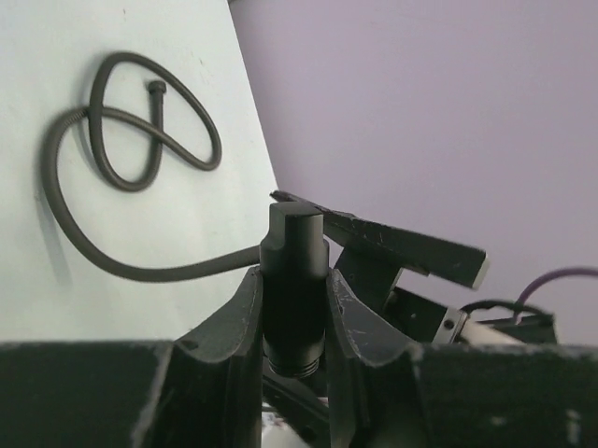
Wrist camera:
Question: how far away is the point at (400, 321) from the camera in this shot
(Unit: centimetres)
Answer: About 24.0 cm.

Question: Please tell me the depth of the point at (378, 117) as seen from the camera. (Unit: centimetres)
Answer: The camera is 78.8 cm from the point at (378, 117).

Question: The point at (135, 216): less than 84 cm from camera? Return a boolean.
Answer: True

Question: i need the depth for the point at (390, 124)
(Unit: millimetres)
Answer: 783 mm or so.

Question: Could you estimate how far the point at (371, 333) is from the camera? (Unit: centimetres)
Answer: Around 8.8 cm.

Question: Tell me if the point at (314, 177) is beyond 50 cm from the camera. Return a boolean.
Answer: True

